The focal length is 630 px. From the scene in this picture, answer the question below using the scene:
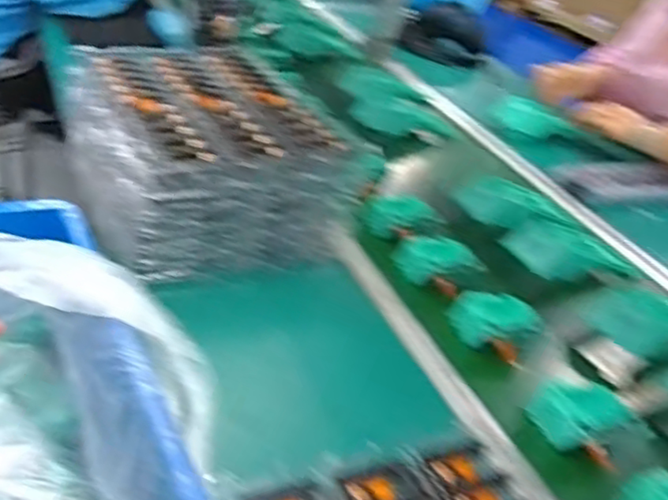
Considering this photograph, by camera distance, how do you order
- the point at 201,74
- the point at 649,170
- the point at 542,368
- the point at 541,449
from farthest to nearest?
the point at 649,170 → the point at 201,74 → the point at 542,368 → the point at 541,449

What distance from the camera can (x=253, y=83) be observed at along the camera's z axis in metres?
0.914

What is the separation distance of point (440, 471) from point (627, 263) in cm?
63.4

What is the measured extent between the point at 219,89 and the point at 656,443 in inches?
25.80

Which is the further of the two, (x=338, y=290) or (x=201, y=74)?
(x=201, y=74)

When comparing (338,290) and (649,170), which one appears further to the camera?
(649,170)

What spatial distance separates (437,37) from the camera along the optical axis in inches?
74.13

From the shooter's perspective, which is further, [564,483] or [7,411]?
[564,483]

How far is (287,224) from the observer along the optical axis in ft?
2.550

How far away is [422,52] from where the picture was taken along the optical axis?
190.9cm

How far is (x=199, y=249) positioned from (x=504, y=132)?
90.4 centimetres

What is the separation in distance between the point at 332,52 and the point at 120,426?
4.071ft

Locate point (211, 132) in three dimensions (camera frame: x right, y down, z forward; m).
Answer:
(-0.151, -0.136, 0.759)

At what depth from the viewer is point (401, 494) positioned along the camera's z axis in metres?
0.515

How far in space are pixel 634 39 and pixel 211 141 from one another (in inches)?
42.78

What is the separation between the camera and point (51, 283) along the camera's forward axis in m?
0.555

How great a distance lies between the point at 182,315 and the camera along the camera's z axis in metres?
0.765

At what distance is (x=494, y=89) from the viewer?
5.792 feet

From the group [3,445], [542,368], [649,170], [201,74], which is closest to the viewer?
[3,445]

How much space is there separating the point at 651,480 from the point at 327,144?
0.478m

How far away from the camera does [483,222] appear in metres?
1.011

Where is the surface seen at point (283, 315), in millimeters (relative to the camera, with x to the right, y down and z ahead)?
(-70, 86, 819)

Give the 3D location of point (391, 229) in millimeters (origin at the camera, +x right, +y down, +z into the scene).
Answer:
(68, -22, 943)
